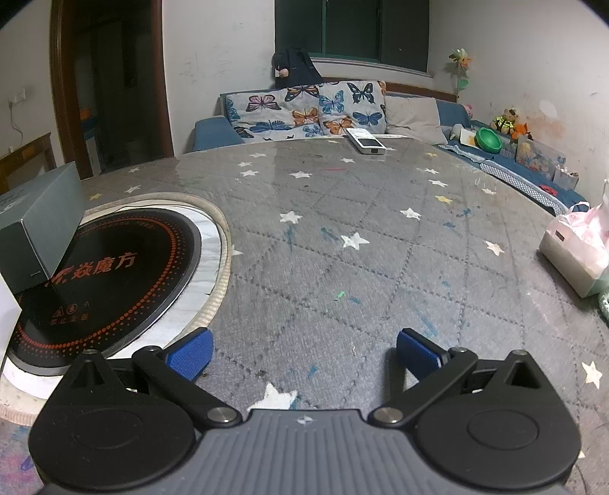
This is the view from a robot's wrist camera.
How much more distant than the surface at (409,352) is the surface at (115,227) (cm)? -> ~15.7 centimetres
